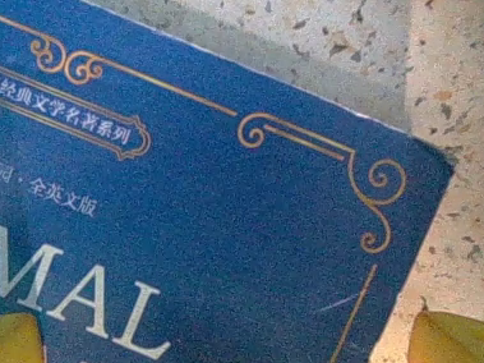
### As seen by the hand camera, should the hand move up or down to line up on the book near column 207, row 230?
up

